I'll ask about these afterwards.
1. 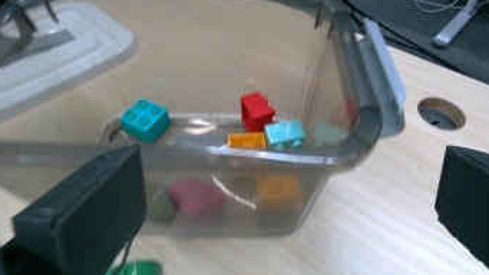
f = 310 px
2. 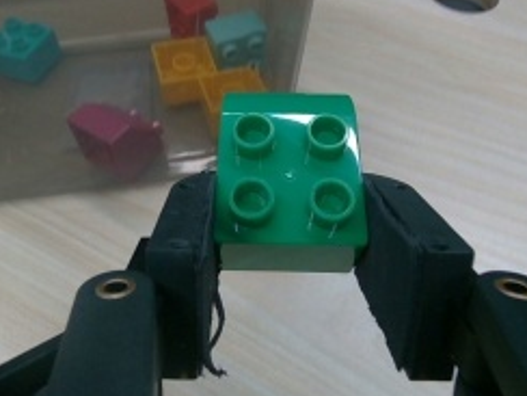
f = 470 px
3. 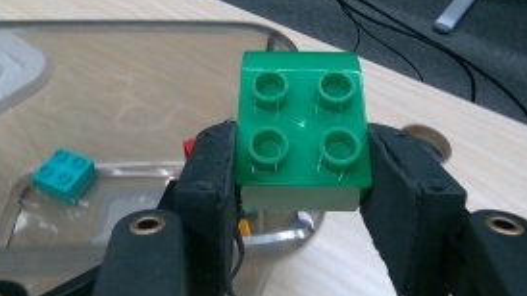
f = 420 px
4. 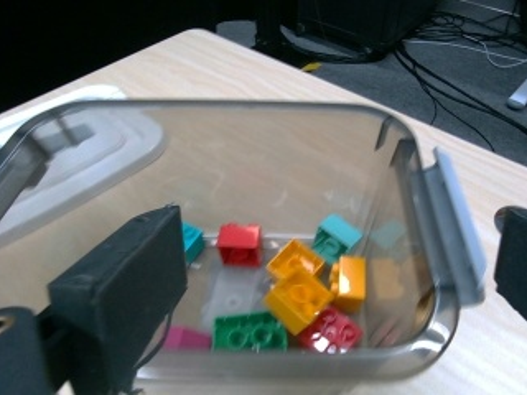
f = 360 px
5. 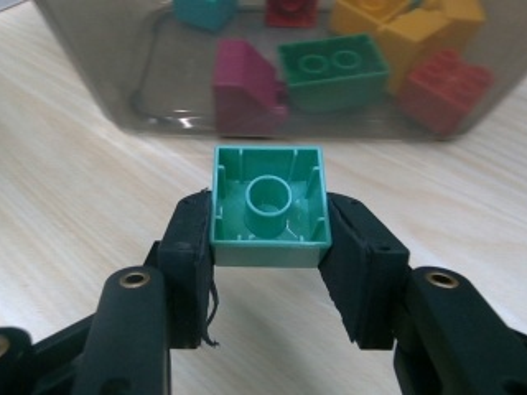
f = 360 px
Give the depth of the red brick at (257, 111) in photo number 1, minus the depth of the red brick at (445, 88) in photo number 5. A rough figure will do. 0.13 m
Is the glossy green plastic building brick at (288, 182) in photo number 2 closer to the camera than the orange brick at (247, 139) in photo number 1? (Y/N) Y
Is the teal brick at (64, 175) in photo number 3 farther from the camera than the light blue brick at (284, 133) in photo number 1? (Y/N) Y
